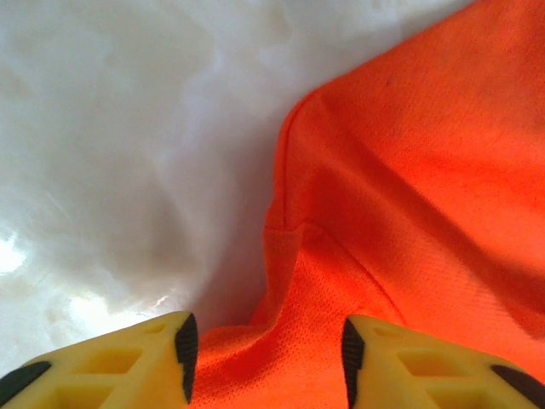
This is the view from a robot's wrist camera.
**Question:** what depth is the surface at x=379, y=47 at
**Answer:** Roughly 11.5cm.

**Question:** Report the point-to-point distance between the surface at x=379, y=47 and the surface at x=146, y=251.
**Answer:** Roughly 10.4cm.

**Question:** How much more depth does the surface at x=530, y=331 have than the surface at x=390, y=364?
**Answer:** Roughly 8.2cm.

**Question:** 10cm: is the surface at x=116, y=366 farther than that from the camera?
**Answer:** No.

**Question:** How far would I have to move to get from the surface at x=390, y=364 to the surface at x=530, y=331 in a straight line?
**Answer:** Roughly 12.7cm.

